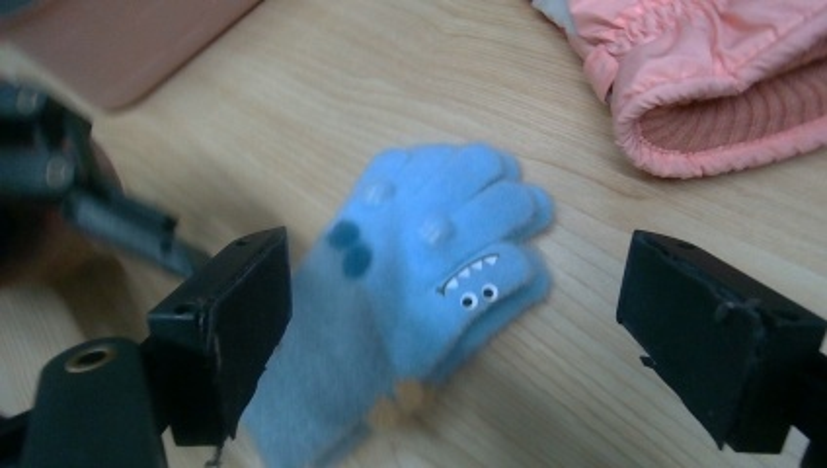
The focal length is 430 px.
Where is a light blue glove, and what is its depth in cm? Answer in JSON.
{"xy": [420, 273], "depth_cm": 15.7}
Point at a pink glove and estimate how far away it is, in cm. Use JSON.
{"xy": [705, 69], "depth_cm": 13.2}
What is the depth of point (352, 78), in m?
0.245
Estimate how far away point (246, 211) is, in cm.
21.3
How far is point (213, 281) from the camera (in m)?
0.072
